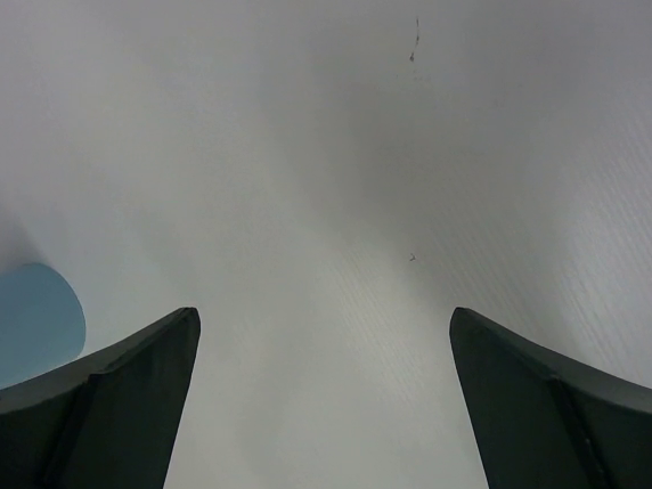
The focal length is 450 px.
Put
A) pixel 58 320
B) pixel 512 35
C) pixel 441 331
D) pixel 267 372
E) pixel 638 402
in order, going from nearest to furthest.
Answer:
pixel 638 402
pixel 512 35
pixel 441 331
pixel 267 372
pixel 58 320

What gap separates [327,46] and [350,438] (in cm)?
27.7

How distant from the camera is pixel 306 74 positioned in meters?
0.290

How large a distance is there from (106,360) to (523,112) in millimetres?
240

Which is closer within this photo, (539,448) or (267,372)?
(539,448)

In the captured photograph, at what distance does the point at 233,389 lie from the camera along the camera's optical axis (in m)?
0.367

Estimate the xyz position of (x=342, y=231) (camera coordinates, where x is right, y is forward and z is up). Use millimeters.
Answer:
(11, 302, 8)

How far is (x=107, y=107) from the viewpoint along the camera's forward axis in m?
0.354

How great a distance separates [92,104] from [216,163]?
0.123m

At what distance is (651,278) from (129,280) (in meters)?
0.378

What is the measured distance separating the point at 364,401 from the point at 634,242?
20.1 centimetres

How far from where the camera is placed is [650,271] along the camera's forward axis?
0.241 meters

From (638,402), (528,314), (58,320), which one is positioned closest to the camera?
(638,402)

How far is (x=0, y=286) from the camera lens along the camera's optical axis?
0.382 m

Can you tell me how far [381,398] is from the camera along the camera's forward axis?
0.318 m

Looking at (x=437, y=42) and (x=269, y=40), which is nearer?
(x=437, y=42)

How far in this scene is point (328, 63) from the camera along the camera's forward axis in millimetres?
283

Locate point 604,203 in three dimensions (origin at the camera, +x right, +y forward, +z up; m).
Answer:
(0.153, 0.242, 0.022)

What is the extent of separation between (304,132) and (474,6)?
0.122m

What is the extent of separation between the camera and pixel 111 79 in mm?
348

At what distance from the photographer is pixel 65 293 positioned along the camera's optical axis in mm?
411

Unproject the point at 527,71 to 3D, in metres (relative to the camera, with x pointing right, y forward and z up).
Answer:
(0.109, 0.243, 0.094)

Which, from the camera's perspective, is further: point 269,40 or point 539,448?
point 269,40
